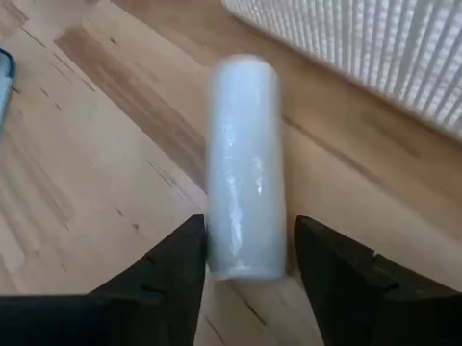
A gripper closing on the white cylindrical tube at pixel column 244, row 208 needs an opening of about 0.027 meters.
End to end, the white cylindrical tube at pixel column 244, row 208 spans about 0.080 meters.
